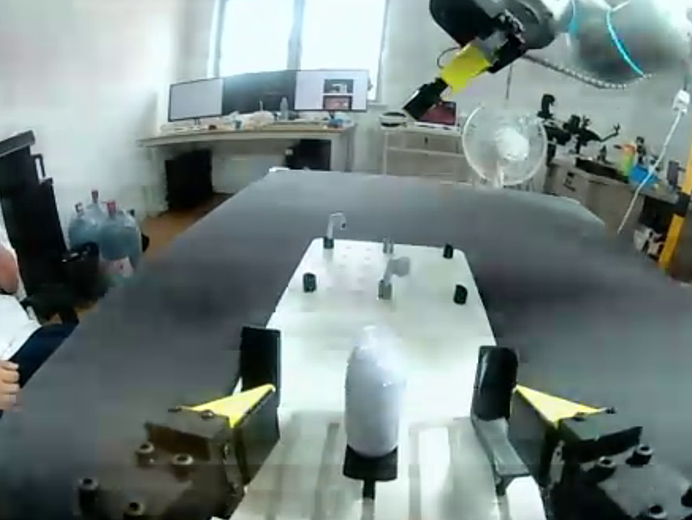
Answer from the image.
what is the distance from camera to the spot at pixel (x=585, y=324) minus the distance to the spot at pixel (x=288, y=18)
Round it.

-215 centimetres

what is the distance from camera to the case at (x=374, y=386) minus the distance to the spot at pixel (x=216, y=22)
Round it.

-226 centimetres

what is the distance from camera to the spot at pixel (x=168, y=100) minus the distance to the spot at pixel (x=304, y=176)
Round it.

184 centimetres

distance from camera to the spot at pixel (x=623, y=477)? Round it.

4 centimetres

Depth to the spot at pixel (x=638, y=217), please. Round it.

120 centimetres

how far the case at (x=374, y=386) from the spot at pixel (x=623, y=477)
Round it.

9 centimetres

